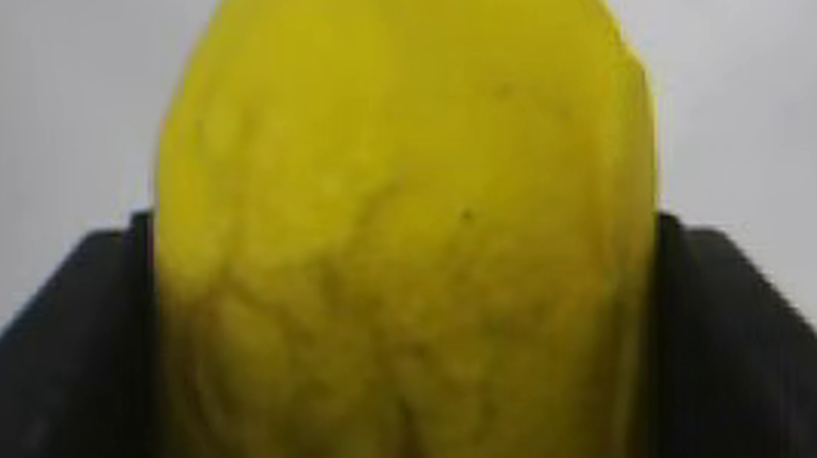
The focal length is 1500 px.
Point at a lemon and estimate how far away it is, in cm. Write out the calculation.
Location: (410, 170)
Edge pixels: (158, 362), (646, 362)
Apparent span = 646 - 158 = 488 px
Physical span ≈ 3.4 cm
Distance from the camera = focal length * physical span / apparent span = 1500 * 3.4 / 488 = 10.5 cm
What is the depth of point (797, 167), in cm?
25.1
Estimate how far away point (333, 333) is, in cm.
9.7
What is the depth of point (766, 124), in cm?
25.2
